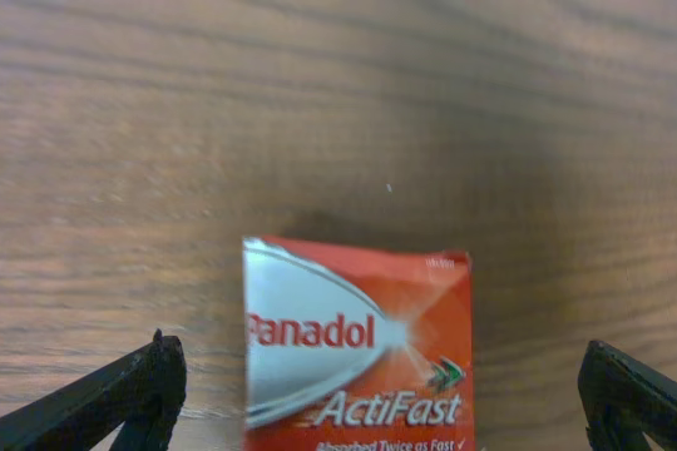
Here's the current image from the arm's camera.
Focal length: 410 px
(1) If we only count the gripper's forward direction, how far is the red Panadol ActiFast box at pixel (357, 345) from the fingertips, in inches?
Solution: 0.7 in
